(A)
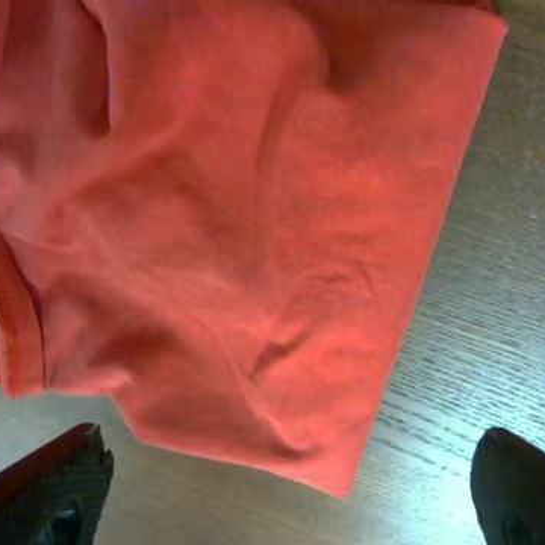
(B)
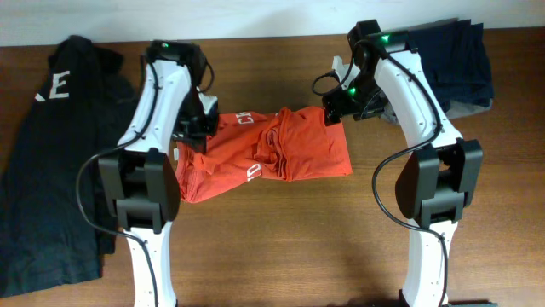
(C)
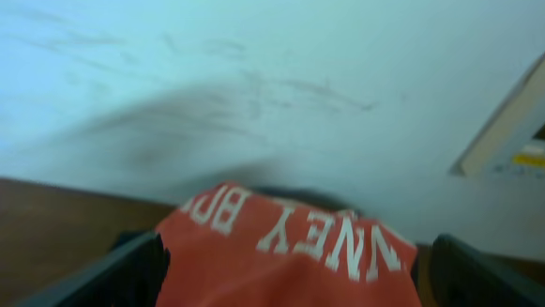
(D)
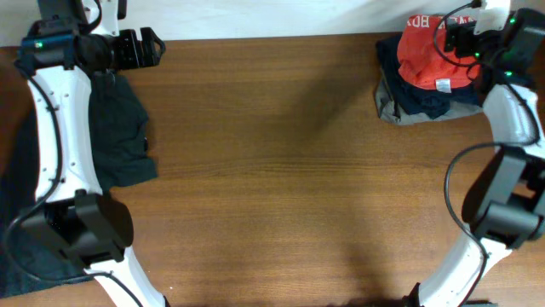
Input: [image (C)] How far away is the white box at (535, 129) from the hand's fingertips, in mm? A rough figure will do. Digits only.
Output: 226
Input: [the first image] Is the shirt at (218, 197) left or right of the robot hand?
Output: left
